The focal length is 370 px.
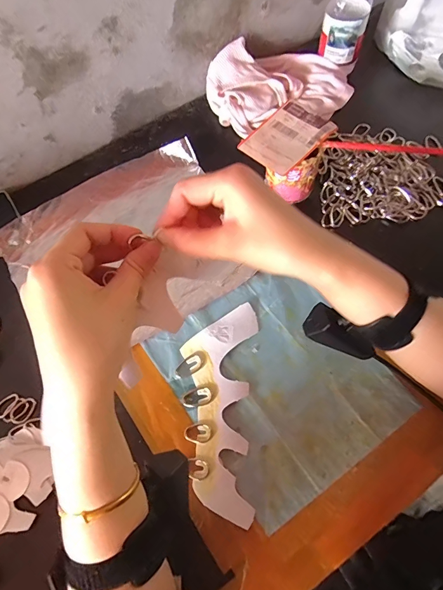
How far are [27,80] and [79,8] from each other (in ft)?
0.333

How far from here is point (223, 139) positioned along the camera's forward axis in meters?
0.576

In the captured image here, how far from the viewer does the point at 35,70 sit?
44.0cm

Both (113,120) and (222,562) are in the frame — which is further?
(113,120)

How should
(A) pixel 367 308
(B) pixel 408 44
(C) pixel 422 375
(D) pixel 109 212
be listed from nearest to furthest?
(A) pixel 367 308 < (C) pixel 422 375 < (D) pixel 109 212 < (B) pixel 408 44

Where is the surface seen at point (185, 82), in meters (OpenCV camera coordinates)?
(-0.057, -0.330, 0.570)

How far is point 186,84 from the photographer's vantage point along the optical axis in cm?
57.6

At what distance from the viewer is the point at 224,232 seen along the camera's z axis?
25.3 centimetres

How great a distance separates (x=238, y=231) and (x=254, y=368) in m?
0.203

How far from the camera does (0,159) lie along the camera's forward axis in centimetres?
50.0

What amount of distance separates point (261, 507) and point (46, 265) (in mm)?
295

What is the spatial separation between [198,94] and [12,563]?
65.0cm

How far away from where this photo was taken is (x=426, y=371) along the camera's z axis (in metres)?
0.329

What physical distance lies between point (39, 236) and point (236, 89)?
36.0cm

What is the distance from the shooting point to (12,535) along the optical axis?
13.87 inches

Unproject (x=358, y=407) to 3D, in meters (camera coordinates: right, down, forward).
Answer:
(0.145, 0.119, 0.387)

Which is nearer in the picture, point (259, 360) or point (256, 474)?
point (256, 474)

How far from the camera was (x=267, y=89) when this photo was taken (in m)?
0.560

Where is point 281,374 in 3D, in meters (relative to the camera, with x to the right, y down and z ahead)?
(0.066, 0.088, 0.403)

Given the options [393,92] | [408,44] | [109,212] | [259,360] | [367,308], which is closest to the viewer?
[367,308]

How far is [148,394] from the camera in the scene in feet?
1.322

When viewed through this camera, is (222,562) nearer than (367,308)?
No

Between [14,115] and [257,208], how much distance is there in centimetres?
39.8
